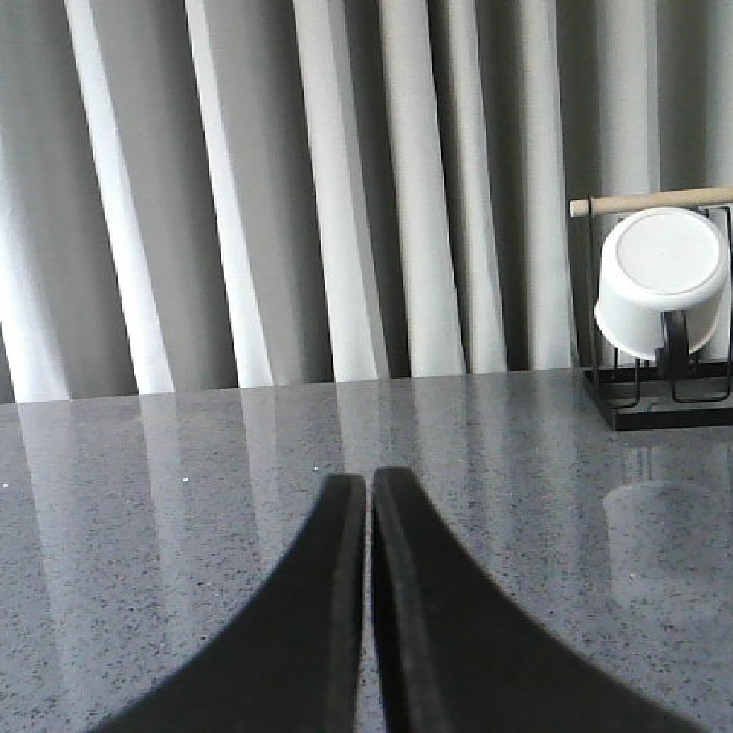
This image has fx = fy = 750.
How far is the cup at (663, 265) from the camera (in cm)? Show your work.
Real size: about 11.9 cm
Endpoints: (642, 359), (677, 209)
Size in pixels = sqrt((677 - 642)^2 + (359 - 209)^2) = 154 px
Depth = focal length * real size / size in pixels = 750 * 11.9 / 154 = 58.0 cm
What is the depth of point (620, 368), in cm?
71.6
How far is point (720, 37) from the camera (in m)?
0.710
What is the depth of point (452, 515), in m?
0.479
